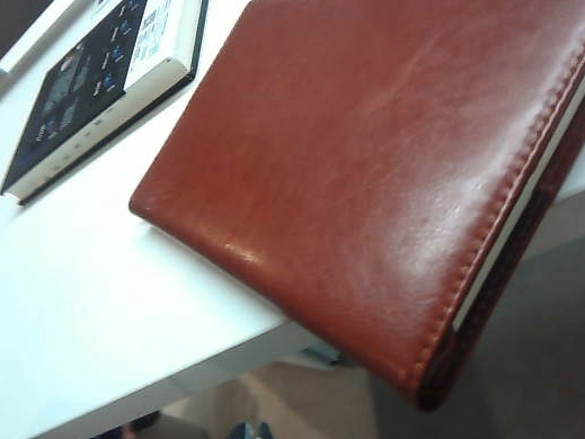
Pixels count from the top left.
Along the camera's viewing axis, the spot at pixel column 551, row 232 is 16.4cm out.
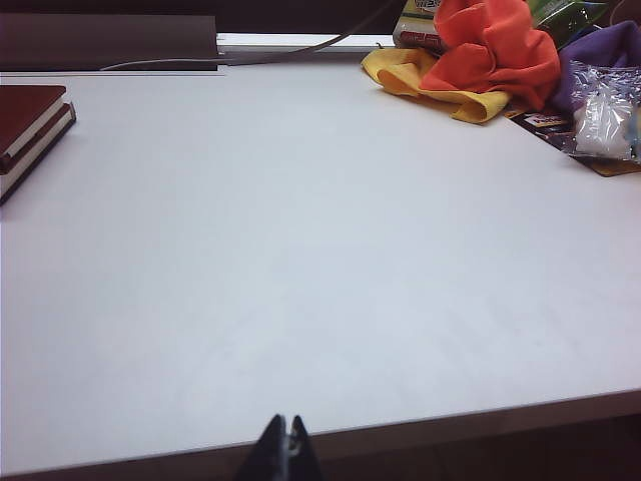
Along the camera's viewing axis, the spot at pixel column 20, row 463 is 20.0cm out.
